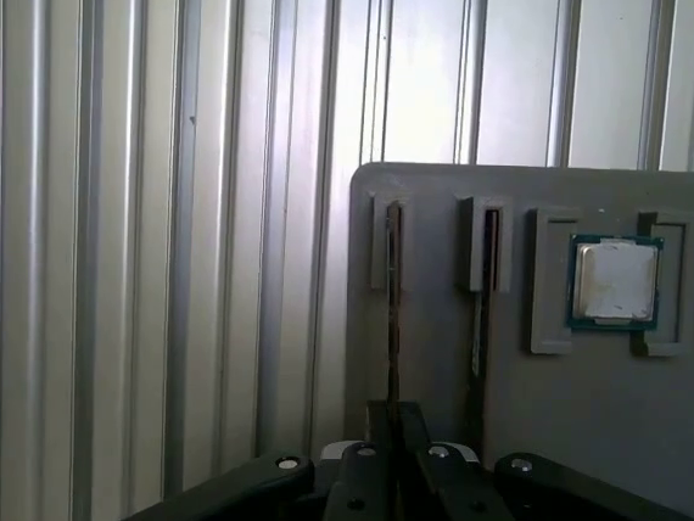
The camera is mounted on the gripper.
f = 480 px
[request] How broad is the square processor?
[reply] 35 millimetres
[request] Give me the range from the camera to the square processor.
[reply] 185 millimetres
